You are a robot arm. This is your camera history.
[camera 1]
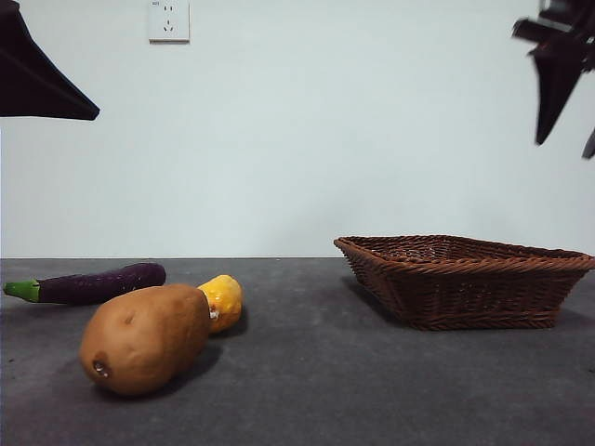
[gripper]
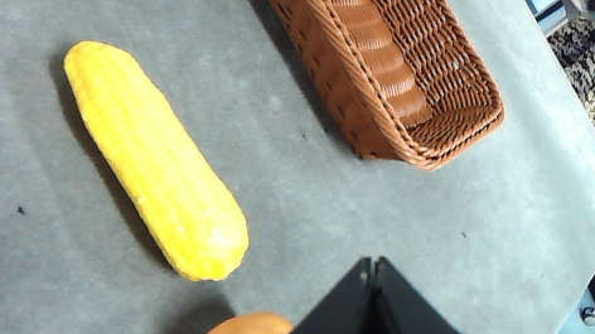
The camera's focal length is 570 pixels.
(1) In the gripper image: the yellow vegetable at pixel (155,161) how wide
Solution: 1.5 inches.
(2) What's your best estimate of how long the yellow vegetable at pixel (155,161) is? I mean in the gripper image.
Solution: 5.3 inches.
